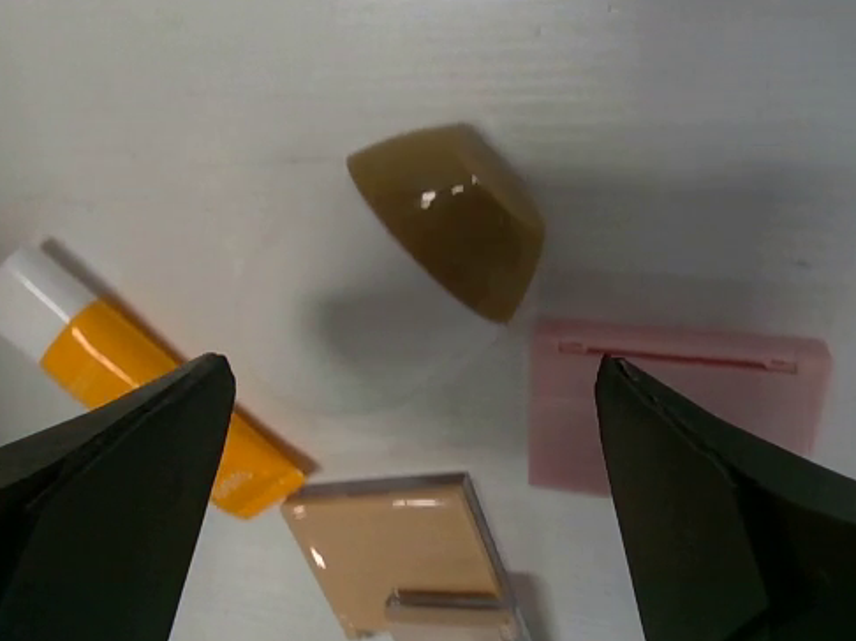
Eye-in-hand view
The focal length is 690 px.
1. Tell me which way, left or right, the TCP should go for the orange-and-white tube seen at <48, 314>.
left
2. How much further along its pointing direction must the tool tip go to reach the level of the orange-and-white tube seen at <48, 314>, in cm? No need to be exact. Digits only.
5
